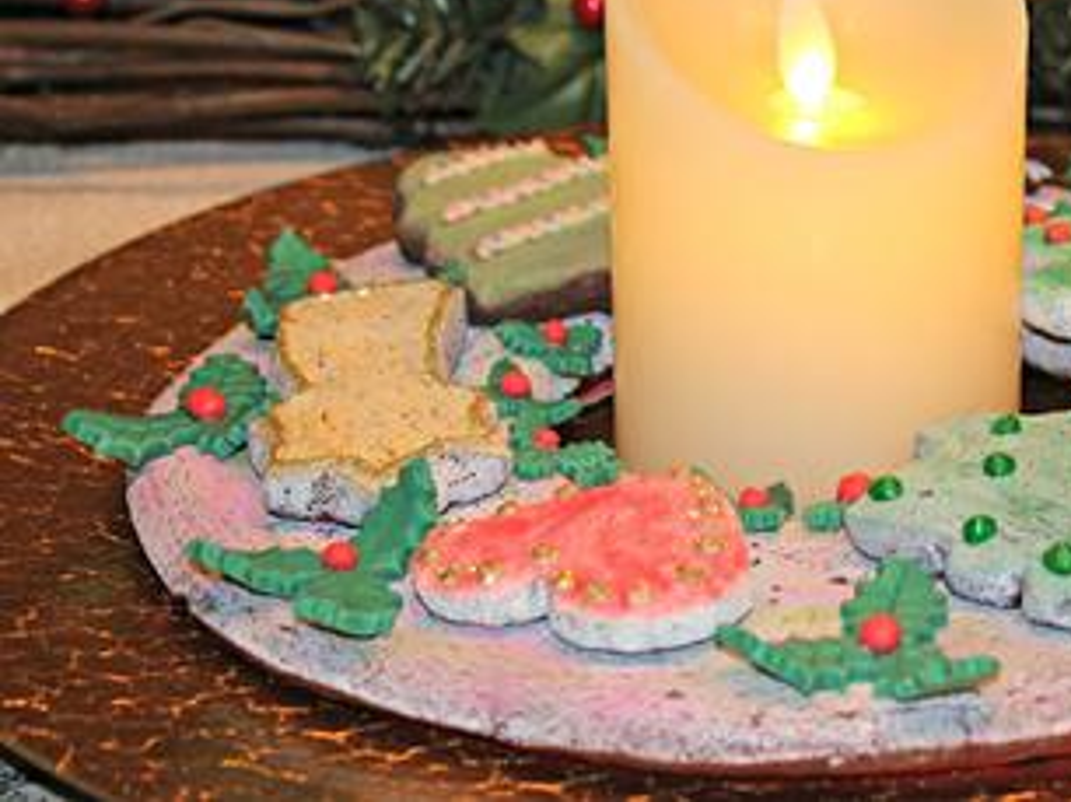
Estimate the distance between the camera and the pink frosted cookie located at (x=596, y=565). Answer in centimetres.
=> 79.3 cm
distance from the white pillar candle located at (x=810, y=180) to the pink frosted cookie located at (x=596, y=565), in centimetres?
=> 8.6 cm
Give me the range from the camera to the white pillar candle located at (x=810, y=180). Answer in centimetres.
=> 82.3 cm
